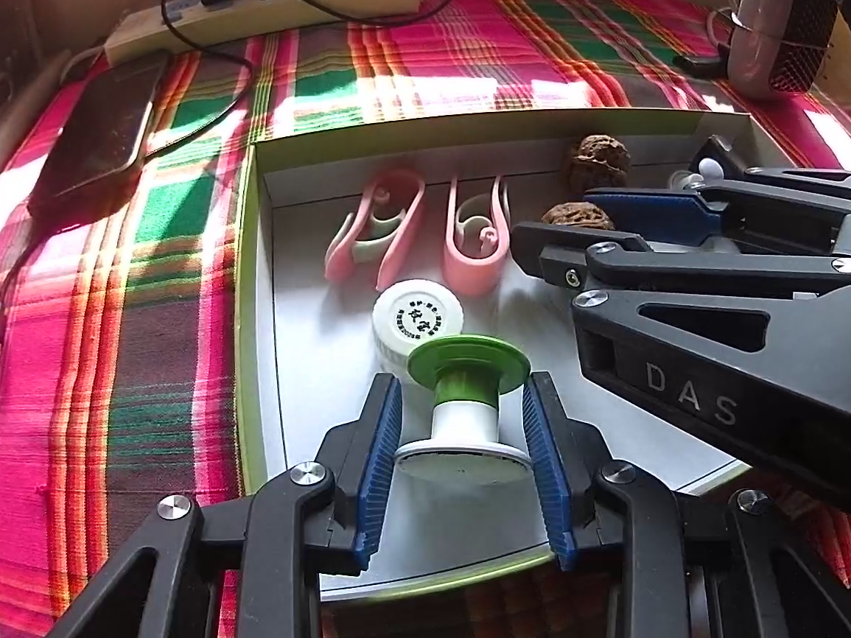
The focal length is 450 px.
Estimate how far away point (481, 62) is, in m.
0.27
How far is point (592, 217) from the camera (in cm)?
15.5
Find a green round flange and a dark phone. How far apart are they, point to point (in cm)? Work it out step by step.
Green round flange: at (458, 367), depth ≈ 11.2 cm
Dark phone: at (93, 160), depth ≈ 17.1 cm
Gap in the image plane ≈ 20.4 cm
Depth gap = 17.1 - 11.2 = 5.9 cm
Total distance = sqrt(gap in the image plane^2 + depth gap^2) = sqrt(20.4^2 + 5.9^2) = 21.2 cm
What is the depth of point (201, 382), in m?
0.13
